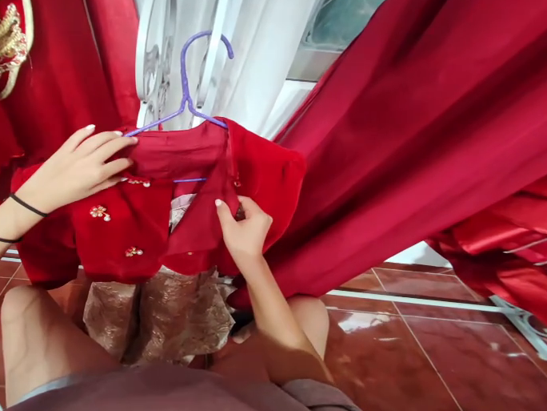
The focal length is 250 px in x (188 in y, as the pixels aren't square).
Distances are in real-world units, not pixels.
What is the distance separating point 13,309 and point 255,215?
1.814 feet

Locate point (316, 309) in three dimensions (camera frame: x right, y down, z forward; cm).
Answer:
(8.1, 30.6, 66.1)

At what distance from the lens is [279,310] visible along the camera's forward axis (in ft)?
1.127

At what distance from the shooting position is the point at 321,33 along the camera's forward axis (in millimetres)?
602

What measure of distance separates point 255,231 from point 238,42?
1.319 feet

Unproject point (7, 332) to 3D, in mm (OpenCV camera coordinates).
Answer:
(-477, 327, 342)

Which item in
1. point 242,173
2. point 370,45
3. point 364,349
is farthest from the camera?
point 364,349

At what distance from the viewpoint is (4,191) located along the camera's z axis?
0.749 ft

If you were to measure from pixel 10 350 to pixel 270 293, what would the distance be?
48.2 centimetres

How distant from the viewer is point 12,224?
0.604ft

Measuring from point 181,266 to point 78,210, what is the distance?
28.8 cm

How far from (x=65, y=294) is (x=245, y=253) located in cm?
99.3

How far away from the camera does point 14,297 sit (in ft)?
1.283

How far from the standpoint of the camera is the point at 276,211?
1.577 feet

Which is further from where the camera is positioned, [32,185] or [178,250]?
[178,250]

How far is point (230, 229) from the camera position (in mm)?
325

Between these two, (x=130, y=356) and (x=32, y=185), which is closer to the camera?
(x=32, y=185)

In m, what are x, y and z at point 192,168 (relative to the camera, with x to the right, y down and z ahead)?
(-0.109, -0.070, 0.346)

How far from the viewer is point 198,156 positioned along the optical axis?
12.69 inches

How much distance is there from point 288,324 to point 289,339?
1.9cm

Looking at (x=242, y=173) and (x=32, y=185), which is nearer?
(x=32, y=185)

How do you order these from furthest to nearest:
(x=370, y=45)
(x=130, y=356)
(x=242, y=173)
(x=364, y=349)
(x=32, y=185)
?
(x=364, y=349), (x=130, y=356), (x=370, y=45), (x=242, y=173), (x=32, y=185)

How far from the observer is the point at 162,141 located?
0.277 metres
